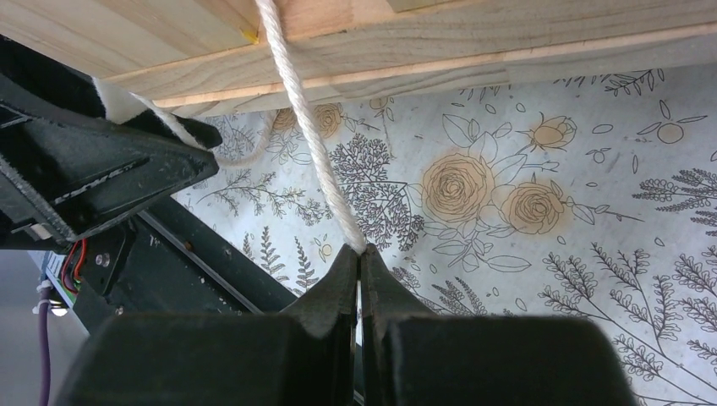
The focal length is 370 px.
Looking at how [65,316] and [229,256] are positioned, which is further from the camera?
[65,316]

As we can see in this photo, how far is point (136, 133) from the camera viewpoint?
0.629 ft

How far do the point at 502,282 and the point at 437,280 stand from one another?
0.034 metres

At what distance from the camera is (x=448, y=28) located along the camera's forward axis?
94 mm

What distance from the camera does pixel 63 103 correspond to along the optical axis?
0.216 m

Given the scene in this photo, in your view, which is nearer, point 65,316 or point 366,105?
point 366,105

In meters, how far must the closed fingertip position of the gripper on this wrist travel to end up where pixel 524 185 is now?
0.096

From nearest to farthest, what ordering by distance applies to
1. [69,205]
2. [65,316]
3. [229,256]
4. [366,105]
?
1. [69,205]
2. [366,105]
3. [229,256]
4. [65,316]

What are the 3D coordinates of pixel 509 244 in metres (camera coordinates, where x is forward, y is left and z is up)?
(0.186, -0.075, -0.019)

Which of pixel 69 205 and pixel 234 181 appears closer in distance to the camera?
pixel 69 205

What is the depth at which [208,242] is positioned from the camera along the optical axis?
299mm

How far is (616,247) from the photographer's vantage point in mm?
163

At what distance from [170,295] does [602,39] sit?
0.329 m

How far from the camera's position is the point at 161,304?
31.0 cm

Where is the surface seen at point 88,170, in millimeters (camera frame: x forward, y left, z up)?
(188, 142, 19)

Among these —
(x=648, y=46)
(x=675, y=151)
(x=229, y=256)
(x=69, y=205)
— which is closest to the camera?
(x=648, y=46)

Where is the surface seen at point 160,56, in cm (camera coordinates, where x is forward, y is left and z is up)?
(13.1, 7.3, 5.5)

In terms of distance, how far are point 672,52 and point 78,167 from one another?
0.243 meters

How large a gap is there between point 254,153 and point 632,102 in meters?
0.233

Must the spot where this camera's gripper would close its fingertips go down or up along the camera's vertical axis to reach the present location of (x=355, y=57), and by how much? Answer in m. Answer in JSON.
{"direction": "up", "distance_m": 0.065}

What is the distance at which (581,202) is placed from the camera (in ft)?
0.567

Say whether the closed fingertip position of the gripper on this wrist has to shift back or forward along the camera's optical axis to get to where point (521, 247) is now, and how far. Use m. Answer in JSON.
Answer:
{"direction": "forward", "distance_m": 0.033}

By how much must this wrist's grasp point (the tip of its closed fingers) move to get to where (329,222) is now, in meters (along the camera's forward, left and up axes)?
(0.092, 0.021, 0.008)

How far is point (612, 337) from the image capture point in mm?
159

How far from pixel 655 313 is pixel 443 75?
0.450 ft

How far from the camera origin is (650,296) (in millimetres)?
155

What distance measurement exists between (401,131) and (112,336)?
20.6cm
